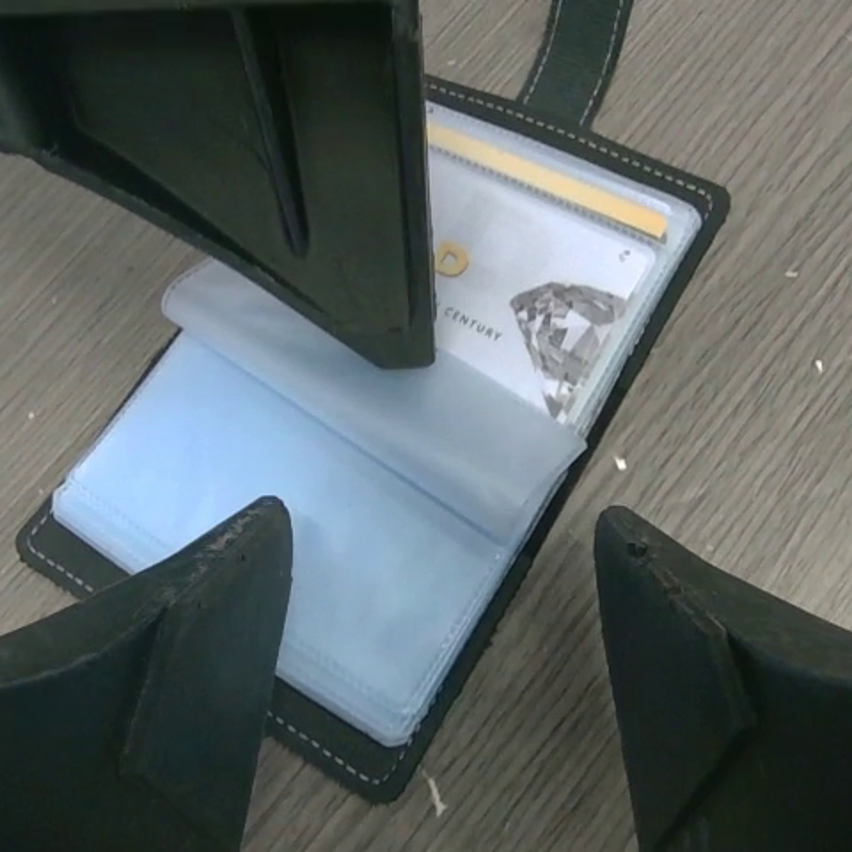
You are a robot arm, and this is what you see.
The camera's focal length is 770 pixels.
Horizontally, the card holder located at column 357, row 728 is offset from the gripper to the left.
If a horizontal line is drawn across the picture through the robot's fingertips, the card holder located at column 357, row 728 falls below it.
